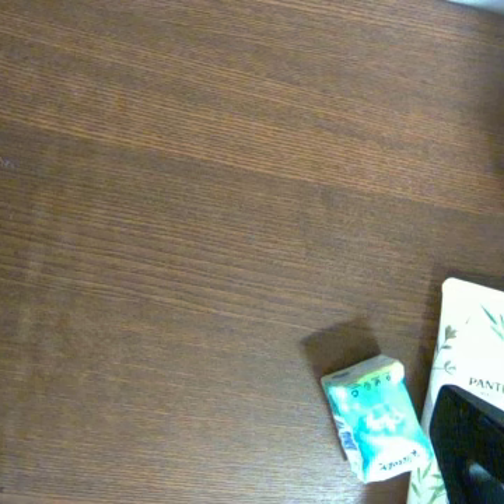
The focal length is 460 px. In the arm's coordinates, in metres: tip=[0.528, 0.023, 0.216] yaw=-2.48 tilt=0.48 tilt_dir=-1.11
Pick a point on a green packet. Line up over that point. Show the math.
Green packet: at (385, 443)
Going straight down, the gripper lands at: (176, 303)
Error right in the image: about 0.138 m
Error up in the image: about -0.088 m
Image right, in the arm's axes = (cos(yaw), sin(yaw)) = (cos(-2.48), sin(-2.48)) = (-0.789, -0.614)
Image up, in the arm's axes = (-sin(yaw), cos(yaw)) = (0.614, -0.789)
Move = error right * image right + error up * image up = 0.138 * (-0.789, -0.614) + (-0.088) * (0.614, -0.789) = (-0.163, -0.015) m
Target = tip + move = (0.528, 0.023) + (-0.163, -0.015) = (0.365, 0.008) m
Distance to move = sqrt((-0.163)^2 + (-0.015)^2) = 0.164 m
Lined up already (within 0.02 m)? 0.164 >= 0.02, so no
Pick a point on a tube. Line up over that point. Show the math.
Tube: at (494, 321)
Going straight down, the gripper lands at: (176, 303)
Error right in the image: about 0.220 m
Error up in the image: about -0.009 m
Image right, in the arm's axes = (cos(yaw), sin(yaw)) = (cos(-2.48), sin(-2.48)) = (-0.789, -0.614)
Image up, in the arm's axes = (-sin(yaw), cos(yaw)) = (0.614, -0.789)
Move = error right * image right + error up * image up = 0.220 * (-0.789, -0.614) + (-0.009) * (0.614, -0.789) = (-0.179, -0.128) m
Target = tip + move = (0.528, 0.023) + (-0.179, -0.128) = (0.349, -0.105) m
Distance to move = sqrt((-0.179)^2 + (-0.128)^2) = 0.220 m
Lined up already (within 0.02 m)? 0.220 >= 0.02, so no
